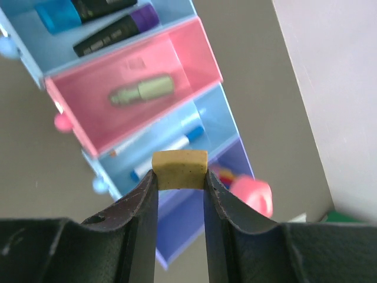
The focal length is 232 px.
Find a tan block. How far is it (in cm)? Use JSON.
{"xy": [180, 168], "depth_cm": 13.2}
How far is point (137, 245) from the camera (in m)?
0.067
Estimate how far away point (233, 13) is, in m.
0.361
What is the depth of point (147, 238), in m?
0.087
